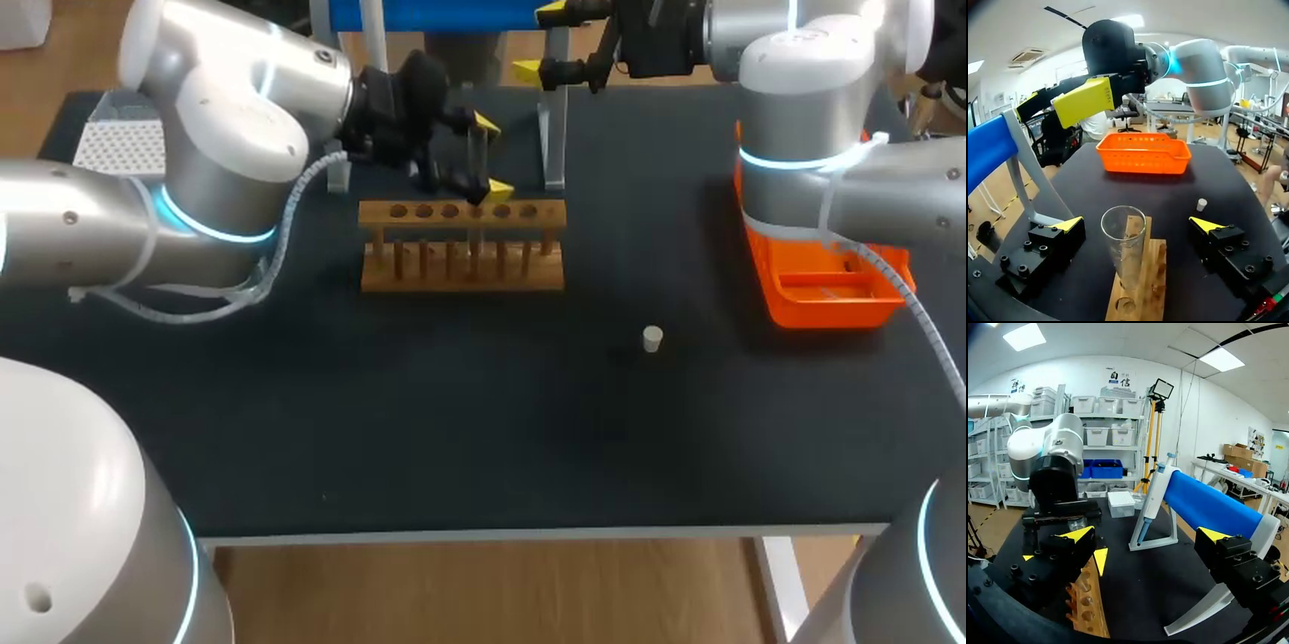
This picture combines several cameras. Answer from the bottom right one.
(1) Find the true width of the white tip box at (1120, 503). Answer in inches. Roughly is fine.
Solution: Close to 4 in.
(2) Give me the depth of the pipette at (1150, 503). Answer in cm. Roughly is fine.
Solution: I'd estimate 29 cm.
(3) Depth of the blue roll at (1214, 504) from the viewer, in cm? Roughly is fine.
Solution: It's 17 cm away.
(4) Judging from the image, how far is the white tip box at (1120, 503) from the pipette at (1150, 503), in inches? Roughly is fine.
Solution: Approximately 12 in.
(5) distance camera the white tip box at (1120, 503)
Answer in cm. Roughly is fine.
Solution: Roughly 57 cm.
